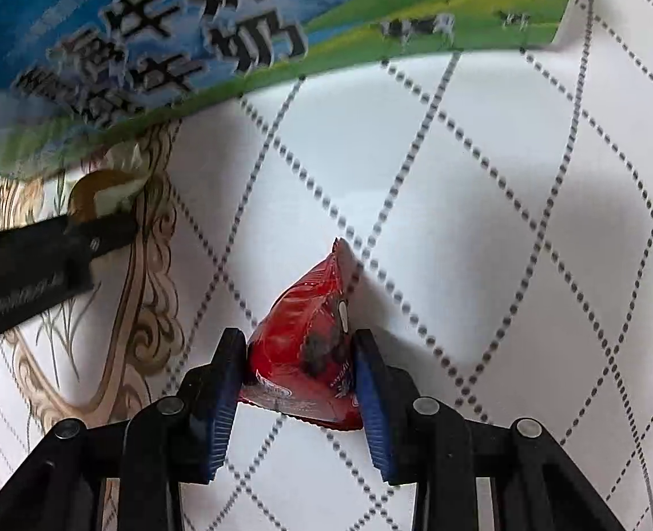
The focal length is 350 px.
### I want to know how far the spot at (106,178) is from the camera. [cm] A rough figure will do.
approximately 14 cm

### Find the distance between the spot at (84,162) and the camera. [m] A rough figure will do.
approximately 0.17 m

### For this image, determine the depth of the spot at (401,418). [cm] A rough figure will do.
approximately 7 cm

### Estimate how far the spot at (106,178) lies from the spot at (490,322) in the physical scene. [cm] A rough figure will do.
approximately 17 cm

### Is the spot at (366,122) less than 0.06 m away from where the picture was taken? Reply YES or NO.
NO

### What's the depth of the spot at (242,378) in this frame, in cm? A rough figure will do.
approximately 10 cm

